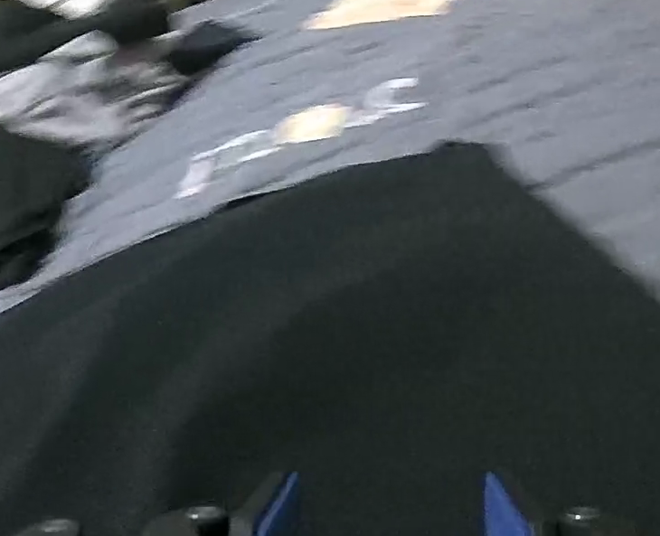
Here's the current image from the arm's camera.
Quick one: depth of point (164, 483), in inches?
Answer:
I'd say 9.1 inches.
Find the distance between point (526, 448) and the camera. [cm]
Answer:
Approximately 19.6 centimetres.
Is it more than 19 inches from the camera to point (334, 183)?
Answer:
No.
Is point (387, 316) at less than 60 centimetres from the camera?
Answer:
Yes.
